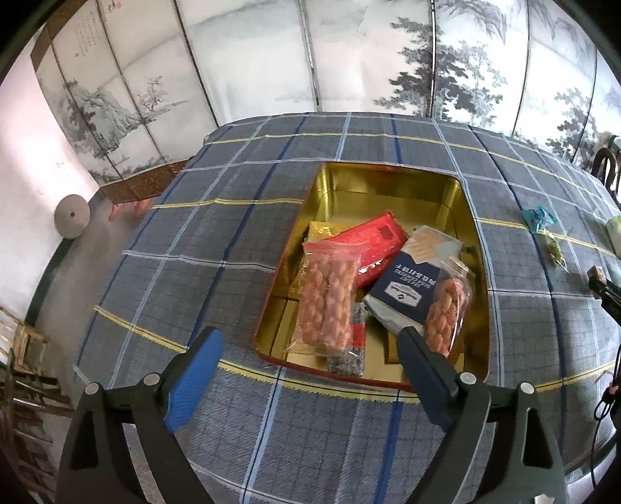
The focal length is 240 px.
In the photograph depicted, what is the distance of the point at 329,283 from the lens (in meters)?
0.17

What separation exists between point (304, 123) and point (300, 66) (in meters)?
0.56

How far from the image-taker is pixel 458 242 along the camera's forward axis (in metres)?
0.20

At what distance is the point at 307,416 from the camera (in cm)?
16.7

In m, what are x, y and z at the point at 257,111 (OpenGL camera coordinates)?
(-0.239, 0.705, -0.922)

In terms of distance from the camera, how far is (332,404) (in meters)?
0.17

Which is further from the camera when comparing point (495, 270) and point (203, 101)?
point (203, 101)

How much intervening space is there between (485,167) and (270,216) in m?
0.39

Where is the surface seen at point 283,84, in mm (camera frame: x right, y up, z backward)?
(-111, 769, -811)

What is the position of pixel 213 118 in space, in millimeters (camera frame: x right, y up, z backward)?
(-468, 707, -941)

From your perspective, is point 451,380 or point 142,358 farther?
point 142,358

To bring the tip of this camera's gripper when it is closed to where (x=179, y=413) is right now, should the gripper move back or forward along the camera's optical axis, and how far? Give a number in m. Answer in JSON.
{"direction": "back", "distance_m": 0.070}

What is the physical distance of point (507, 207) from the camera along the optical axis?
262mm

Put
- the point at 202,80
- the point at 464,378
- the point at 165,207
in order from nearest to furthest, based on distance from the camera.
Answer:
the point at 464,378, the point at 165,207, the point at 202,80

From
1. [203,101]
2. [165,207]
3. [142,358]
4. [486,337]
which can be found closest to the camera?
[486,337]

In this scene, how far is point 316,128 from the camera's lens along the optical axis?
451 mm

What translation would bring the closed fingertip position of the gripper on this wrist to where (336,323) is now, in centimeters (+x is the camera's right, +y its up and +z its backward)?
(1.8, -0.5, -2.5)

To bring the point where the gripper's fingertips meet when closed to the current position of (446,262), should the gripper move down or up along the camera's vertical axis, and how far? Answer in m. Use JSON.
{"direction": "up", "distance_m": 0.036}

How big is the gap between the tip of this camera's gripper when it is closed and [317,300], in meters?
0.04

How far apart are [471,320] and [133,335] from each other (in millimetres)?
368

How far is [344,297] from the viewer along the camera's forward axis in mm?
166

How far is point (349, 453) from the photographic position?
143 mm

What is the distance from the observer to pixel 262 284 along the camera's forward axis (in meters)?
0.25

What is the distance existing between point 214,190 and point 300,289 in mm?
253

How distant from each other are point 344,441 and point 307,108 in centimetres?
112.6

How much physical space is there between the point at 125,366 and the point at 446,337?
333 millimetres

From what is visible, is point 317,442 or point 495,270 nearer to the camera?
point 317,442
